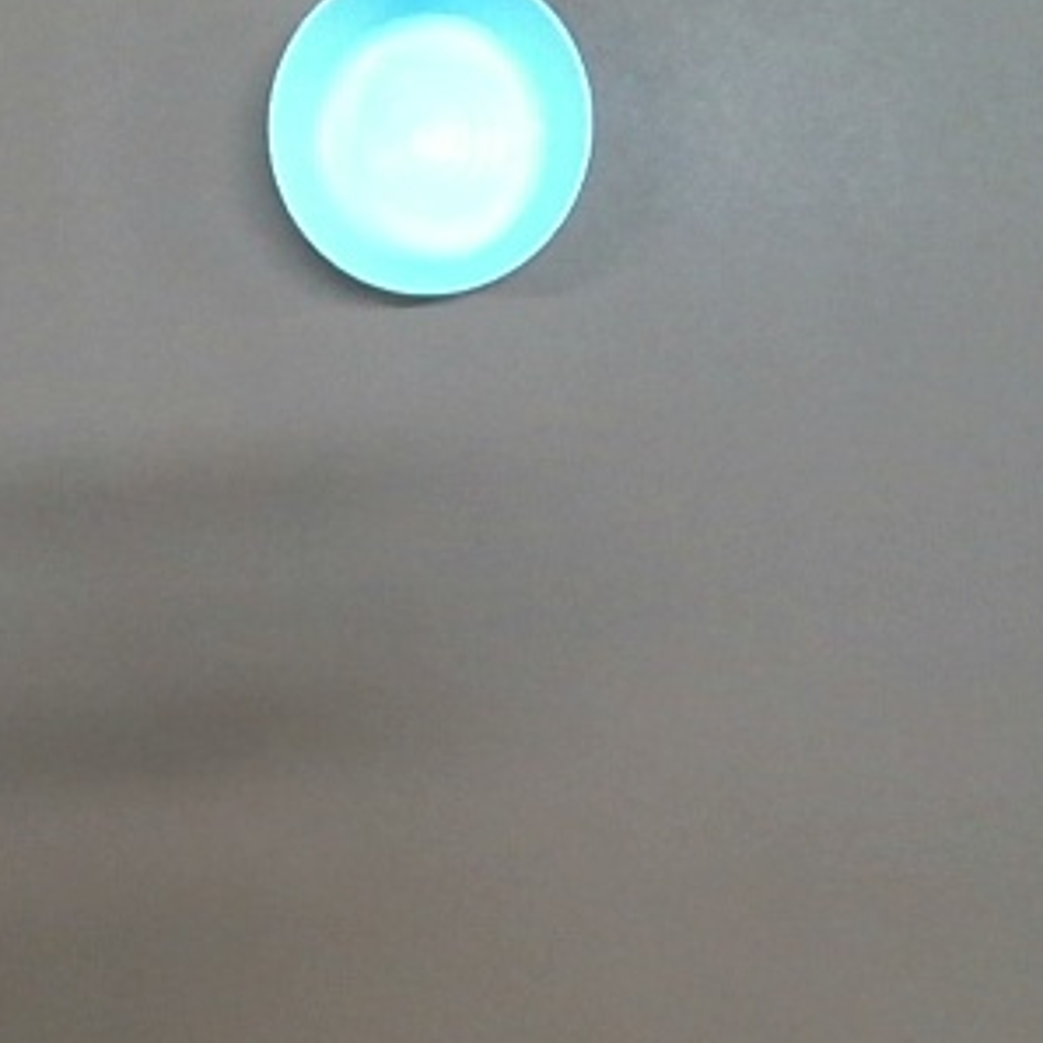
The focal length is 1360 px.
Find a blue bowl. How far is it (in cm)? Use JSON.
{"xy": [428, 124], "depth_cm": 53.8}
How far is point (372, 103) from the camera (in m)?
0.54
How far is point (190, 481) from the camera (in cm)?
57.7
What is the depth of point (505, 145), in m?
0.54
